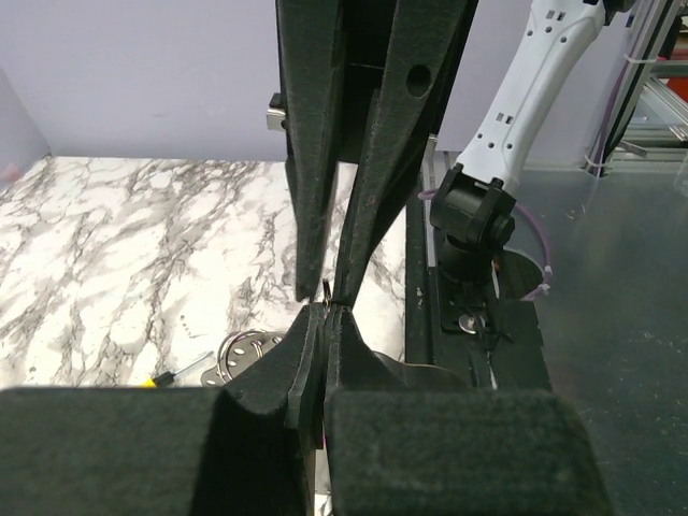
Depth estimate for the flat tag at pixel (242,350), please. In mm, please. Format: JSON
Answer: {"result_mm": 474}
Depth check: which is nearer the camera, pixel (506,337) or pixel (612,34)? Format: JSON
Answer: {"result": "pixel (506,337)"}
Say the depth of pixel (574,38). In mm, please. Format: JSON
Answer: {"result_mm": 399}
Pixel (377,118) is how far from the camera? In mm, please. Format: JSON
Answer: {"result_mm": 135}
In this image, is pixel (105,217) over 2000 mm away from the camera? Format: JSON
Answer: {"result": false}
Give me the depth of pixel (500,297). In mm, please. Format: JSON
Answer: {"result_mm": 530}
